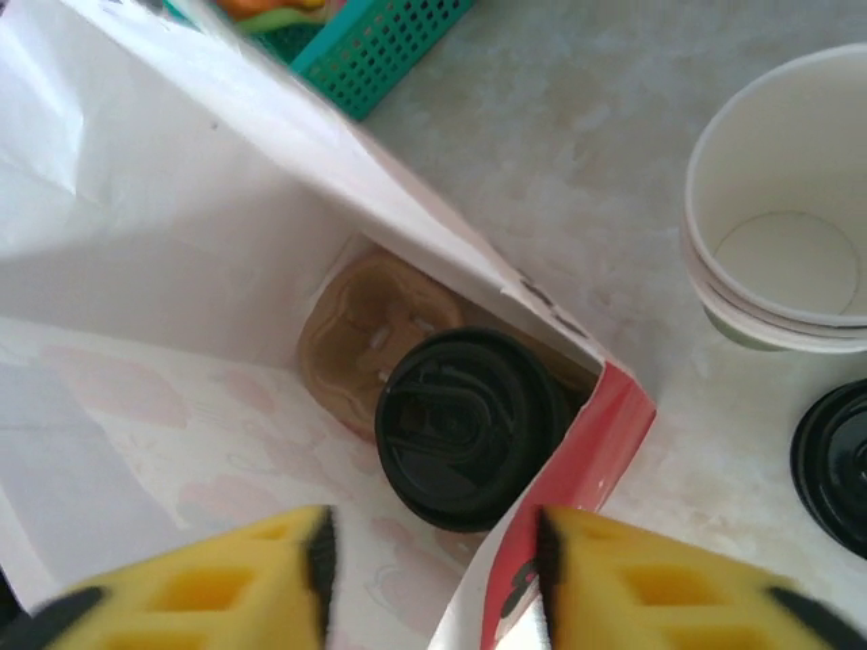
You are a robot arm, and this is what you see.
Operator: To bring the loose black lid at (837, 467) to the middle of the view, should the viewport pan left or right?
1: left 2: right
Robot: 2
Operator: Suppose the picture were reflected as in a mirror. Where would the gripper sit relative to the loose black lid at (837, 467), left or right?
1: left 2: right
Robot: 2
